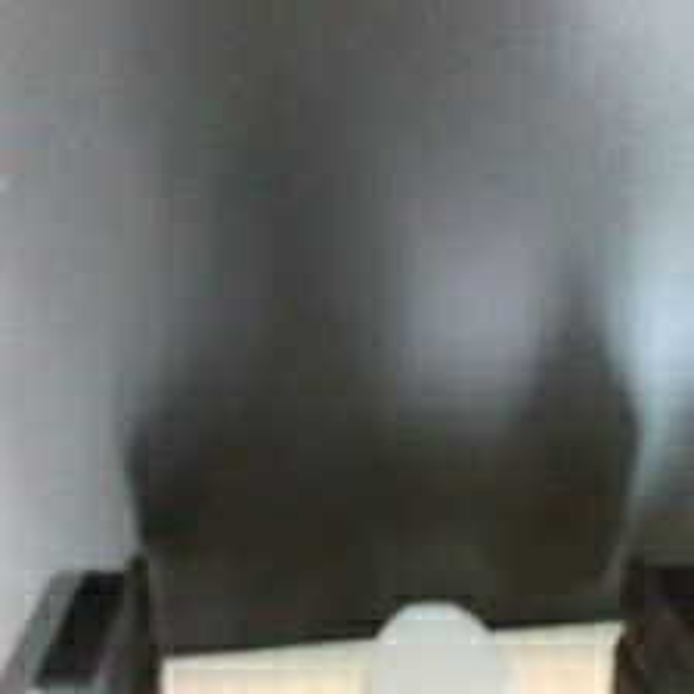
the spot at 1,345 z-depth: 3 inches
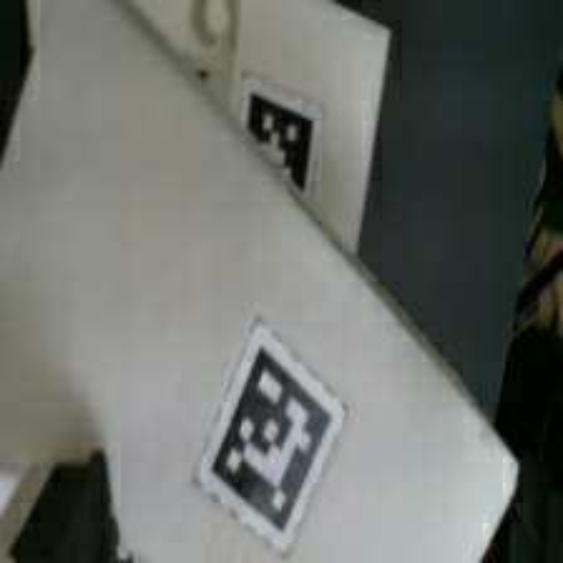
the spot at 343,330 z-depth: 4 inches
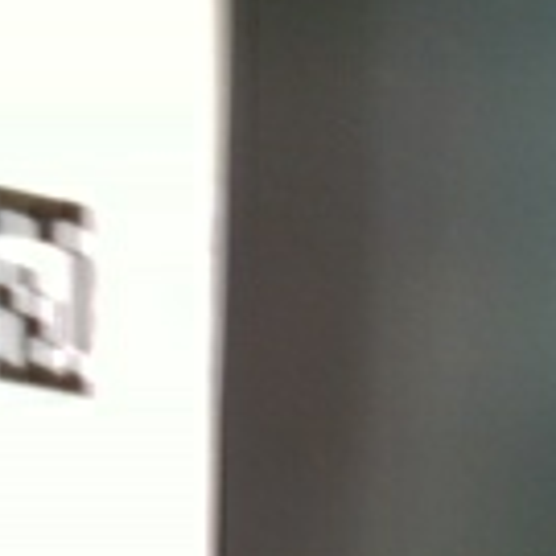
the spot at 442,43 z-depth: 6 inches
